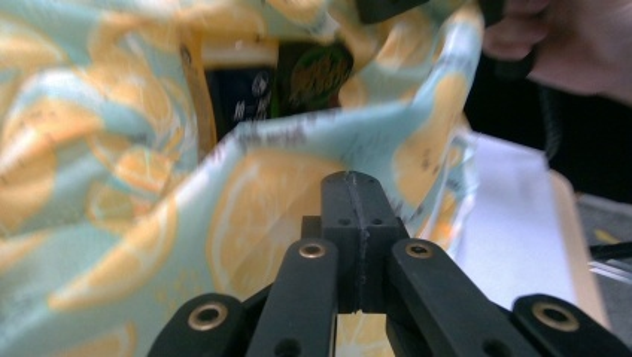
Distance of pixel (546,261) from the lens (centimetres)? 24.4 cm.
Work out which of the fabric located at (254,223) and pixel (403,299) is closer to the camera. Pixel (403,299).
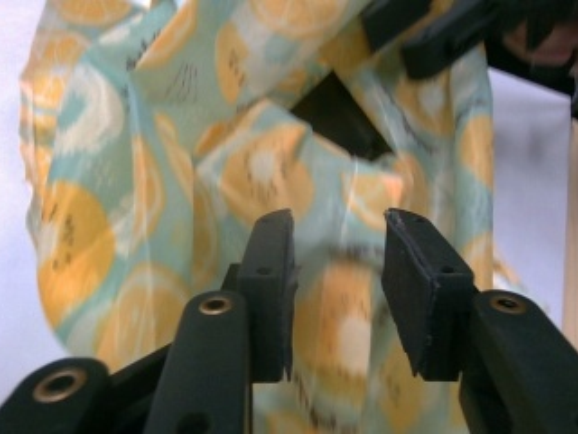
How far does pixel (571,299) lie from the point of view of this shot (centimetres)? 23.0 cm.
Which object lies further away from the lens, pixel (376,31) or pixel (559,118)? Pixel (559,118).
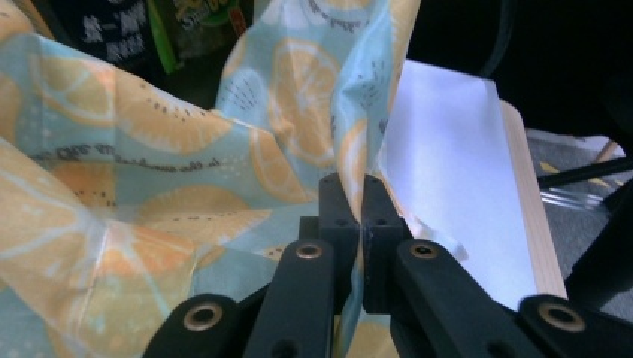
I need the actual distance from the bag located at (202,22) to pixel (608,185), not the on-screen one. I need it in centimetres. 164.4 cm.
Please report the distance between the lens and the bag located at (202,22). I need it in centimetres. 18.9 cm.
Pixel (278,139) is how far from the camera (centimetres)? 17.1 cm.
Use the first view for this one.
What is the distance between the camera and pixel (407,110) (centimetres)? 11.6 cm.
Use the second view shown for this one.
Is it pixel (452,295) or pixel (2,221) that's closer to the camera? Pixel (452,295).
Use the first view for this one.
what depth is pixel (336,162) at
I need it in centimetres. 12.2 cm.
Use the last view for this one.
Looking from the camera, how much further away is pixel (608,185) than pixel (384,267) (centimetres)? 119.9 cm.
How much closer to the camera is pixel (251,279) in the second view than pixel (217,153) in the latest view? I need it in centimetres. 8.7 cm.
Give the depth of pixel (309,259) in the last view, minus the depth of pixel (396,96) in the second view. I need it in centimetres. -12.7 cm.
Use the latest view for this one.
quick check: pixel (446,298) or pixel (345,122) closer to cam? Pixel (446,298).
